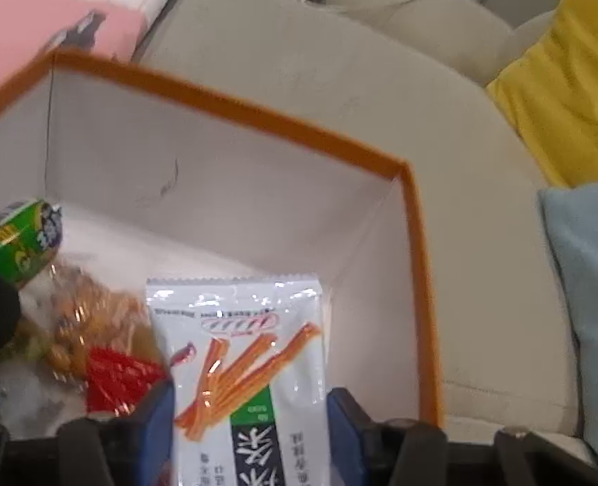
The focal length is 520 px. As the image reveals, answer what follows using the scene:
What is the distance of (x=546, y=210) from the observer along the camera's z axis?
58.6 centimetres

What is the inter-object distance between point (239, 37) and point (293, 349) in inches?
20.75

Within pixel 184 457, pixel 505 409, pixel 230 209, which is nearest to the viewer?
pixel 184 457

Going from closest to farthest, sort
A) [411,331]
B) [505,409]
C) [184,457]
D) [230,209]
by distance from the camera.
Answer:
1. [184,457]
2. [411,331]
3. [230,209]
4. [505,409]

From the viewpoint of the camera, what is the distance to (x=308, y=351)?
155 mm

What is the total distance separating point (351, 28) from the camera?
0.773 metres

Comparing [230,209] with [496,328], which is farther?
[496,328]

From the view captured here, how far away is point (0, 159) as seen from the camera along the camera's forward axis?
0.803 feet

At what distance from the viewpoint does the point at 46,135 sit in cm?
29.4

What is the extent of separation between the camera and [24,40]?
42.4cm

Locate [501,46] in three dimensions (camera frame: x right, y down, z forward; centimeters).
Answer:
(42.6, -41.0, 98.3)

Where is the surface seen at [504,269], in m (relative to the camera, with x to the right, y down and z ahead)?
(0.200, 0.023, 0.482)

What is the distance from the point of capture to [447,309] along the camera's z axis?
41.1 cm

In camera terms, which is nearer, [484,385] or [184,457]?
[184,457]

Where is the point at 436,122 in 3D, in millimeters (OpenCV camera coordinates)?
(178, -155, 649)

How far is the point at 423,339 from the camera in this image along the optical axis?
0.206m

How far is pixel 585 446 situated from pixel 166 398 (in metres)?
0.392

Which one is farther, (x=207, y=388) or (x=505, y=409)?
(x=505, y=409)

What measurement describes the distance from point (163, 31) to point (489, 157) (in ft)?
1.416

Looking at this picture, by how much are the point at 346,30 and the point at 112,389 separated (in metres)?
0.694

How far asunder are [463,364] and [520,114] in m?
0.554

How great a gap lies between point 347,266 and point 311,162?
0.077 m

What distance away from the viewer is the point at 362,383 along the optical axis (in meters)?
0.251
